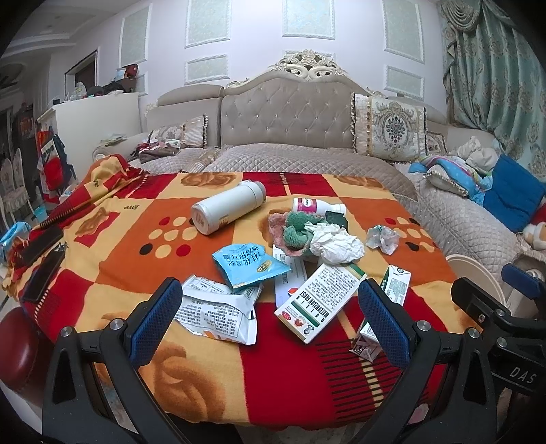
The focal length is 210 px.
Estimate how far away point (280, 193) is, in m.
0.554
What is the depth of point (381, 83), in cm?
145.6
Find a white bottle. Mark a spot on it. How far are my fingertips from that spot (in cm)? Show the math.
Where the fingertips would meet: pixel (269, 278), depth ≈ 13.1 cm
White bottle: pixel (227, 207), depth ≈ 39.1 cm
Forward = object depth - fingertip depth = 39.1 - 13.1 = 26.0 cm
Right of the fingertips ≈ -8.1 cm
Down from the fingertips ≈ -6.5 cm
Distance = √(forward² + right² + down²) = √(26.0² + (-8.1)² + (-6.5)²) = 28.0 cm
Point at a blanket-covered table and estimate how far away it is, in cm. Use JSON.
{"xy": [205, 383], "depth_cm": 16.3}
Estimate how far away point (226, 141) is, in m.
1.710
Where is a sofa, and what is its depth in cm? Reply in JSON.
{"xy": [287, 116], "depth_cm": 151.1}
